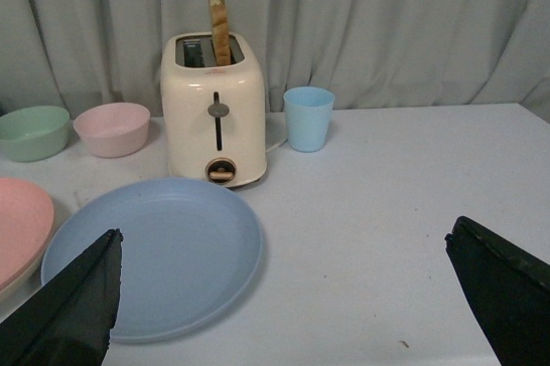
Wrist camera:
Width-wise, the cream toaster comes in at 12.6 centimetres.
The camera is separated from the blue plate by 46.9 centimetres.
